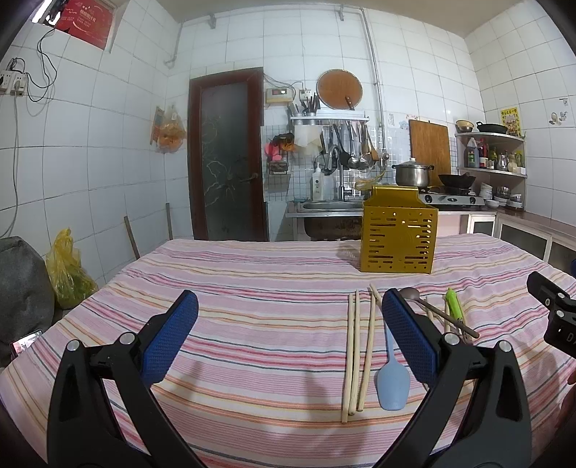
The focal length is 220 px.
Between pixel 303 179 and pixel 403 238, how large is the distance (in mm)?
1355

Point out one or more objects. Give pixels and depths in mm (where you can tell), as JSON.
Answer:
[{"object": "yellow bag", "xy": [68, 274]}, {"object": "light blue spatula", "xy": [392, 379], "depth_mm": 166}, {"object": "dark door", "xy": [227, 157], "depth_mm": 1680}, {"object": "sink counter", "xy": [325, 208]}, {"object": "yellow slotted utensil holder", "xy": [398, 235], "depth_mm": 390}, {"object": "green-handled fork", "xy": [455, 307], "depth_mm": 244}]

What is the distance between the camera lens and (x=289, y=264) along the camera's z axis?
0.465 meters

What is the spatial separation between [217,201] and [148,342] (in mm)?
1818

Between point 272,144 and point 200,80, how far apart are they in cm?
92.0

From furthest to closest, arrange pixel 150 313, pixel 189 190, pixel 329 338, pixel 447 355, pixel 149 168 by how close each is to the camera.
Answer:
1. pixel 189 190
2. pixel 149 168
3. pixel 150 313
4. pixel 329 338
5. pixel 447 355

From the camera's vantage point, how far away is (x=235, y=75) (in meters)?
1.485

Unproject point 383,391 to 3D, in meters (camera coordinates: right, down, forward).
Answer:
(0.088, 0.146, 0.155)

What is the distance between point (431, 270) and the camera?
38.5cm

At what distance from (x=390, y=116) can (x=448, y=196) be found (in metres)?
0.827

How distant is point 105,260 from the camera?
1008mm

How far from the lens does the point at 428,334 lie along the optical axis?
0.214 ft

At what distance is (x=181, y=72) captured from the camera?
4.799 ft

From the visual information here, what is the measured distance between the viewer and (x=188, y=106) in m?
1.555

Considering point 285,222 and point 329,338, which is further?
point 285,222

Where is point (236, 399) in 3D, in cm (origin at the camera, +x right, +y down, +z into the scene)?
(-4.6, 14.9, 15.8)

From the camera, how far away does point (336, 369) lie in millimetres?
192

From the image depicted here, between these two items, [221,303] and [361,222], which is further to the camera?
[361,222]
